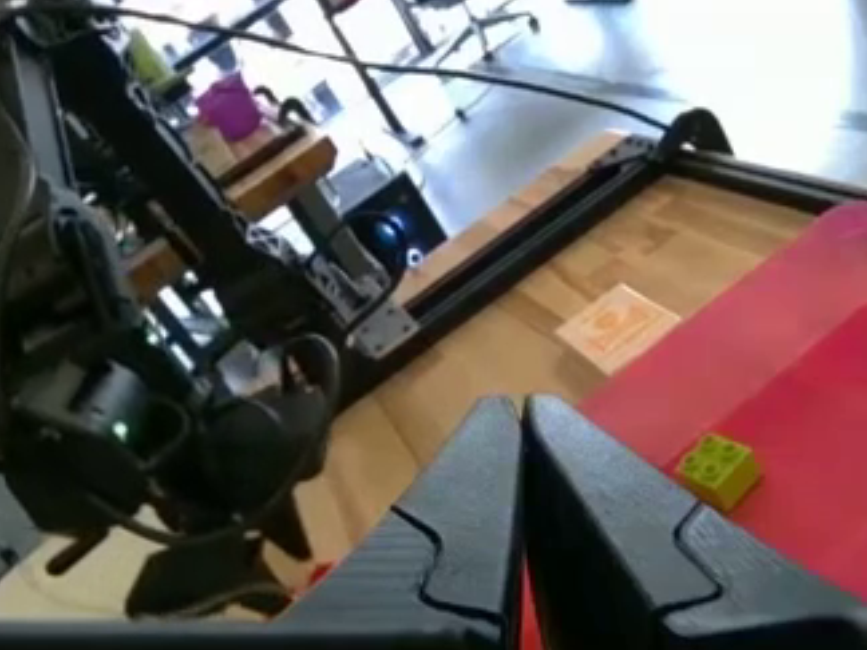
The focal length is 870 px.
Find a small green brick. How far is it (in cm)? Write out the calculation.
Pixel: (718, 472)
Endpoints: (694, 446), (746, 492)
Apparent span = √((746 - 694)² + (492 - 446)²) = 69 px
Physical span ≈ 3.7 cm
Depth = focal length × physical span / apparent span = 870 × 3.7 / 69 = 46.7 cm
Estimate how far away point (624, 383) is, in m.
0.515
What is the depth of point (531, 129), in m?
3.627
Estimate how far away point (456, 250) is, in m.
0.929
